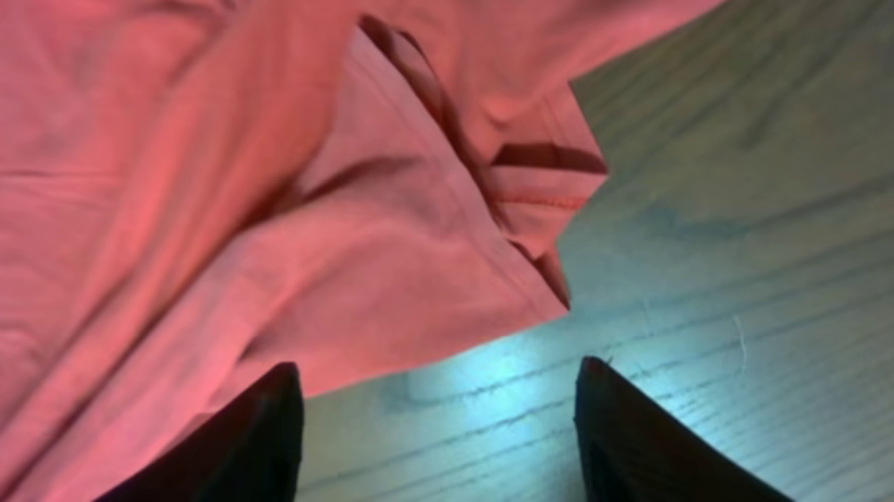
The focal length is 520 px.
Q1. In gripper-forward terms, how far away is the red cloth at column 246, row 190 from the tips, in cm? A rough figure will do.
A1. 18 cm

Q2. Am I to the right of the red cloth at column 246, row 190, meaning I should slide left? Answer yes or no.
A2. yes

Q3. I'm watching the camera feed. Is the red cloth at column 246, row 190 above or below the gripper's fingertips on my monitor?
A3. above

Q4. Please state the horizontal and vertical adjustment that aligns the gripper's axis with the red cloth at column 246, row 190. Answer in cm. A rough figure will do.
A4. left: 10 cm, down: 3 cm

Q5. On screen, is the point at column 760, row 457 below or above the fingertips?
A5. below

